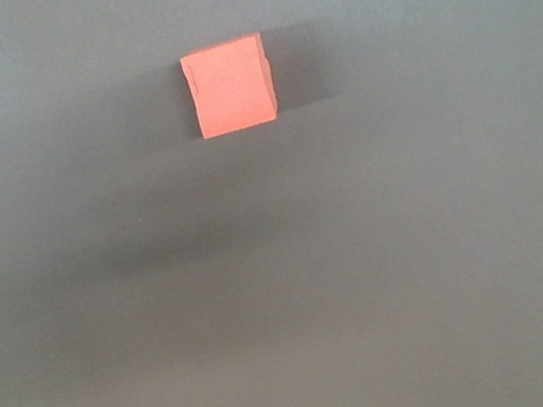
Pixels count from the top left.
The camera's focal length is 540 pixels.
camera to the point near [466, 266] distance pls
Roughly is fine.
52 cm
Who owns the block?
The photo can't show who owns it.
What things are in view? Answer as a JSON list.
["orange-pink block", "plain grey surface"]
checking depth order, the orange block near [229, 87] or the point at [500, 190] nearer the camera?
The orange block near [229, 87]
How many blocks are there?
Just one
